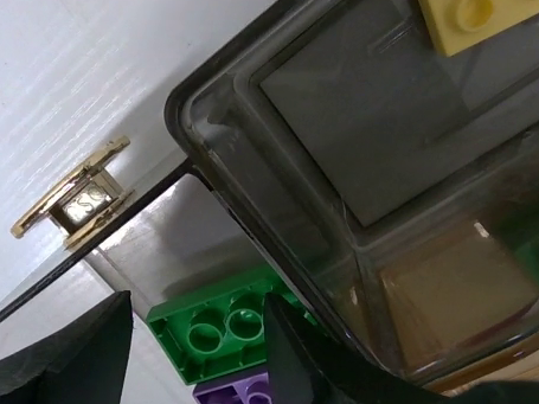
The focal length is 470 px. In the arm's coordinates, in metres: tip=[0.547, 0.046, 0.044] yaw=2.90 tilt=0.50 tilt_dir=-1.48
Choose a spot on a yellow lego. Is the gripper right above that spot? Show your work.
Yellow lego: pixel (470, 1)
Where the gripper would land: (209, 273)
Offset right in the image ≈ 0.069 m
Offset up in the image ≈ 0.087 m
Image right, in the arm's axes = (cos(yaw), sin(yaw)) = (cos(2.90), sin(2.90)) = (-0.971, 0.239)
Image up, in the arm's axes = (-sin(yaw), cos(yaw)) = (-0.239, -0.971)
Move = offset right · image right + offset up · image up = 0.069 · (-0.971, 0.239) + 0.087 · (-0.239, -0.971) = (-0.088, -0.068) m
New position = tip + move = (0.547, 0.046) + (-0.088, -0.068) = (0.459, -0.022) m
Distance to move = √((-0.088)² + (-0.068)²) = 0.111 m
Lined up (within 0.02 m)? 0.111 ≥ 0.02, so no
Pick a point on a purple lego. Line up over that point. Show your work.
Purple lego: pixel (233, 401)
Where the gripper would land: (209, 273)
Offset right in the image ≈ 0.012 m
Offset up in the image ≈ -0.042 m
Image right, in the arm's axes = (cos(yaw), sin(yaw)) = (cos(2.90), sin(2.90)) = (-0.971, 0.239)
Image up, in the arm's axes = (-sin(yaw), cos(yaw)) = (-0.239, -0.971)
Move = offset right · image right + offset up · image up = 0.012 · (-0.971, 0.239) + (-0.042) · (-0.239, -0.971) = (-0.002, 0.044) m
New position = tip + move = (0.547, 0.046) + (-0.002, 0.044) = (0.545, 0.090) m
Distance to move = √((-0.002)² + 0.044²) = 0.044 m
Lined up before the move (within 0.02 m)? 0.044 ≥ 0.02, so no
